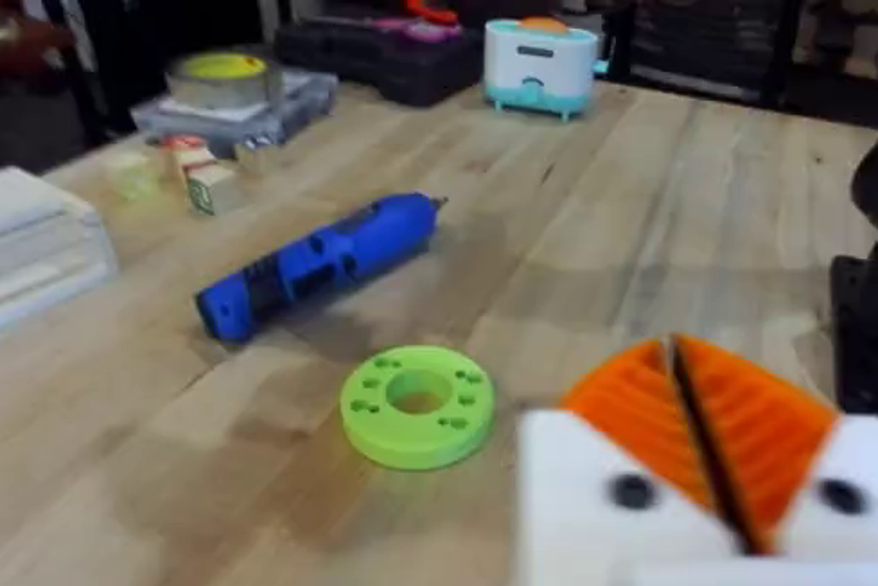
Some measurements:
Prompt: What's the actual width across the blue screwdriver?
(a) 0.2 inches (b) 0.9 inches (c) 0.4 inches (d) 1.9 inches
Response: (d)

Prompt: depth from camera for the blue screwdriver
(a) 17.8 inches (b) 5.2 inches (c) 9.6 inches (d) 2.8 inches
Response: (a)

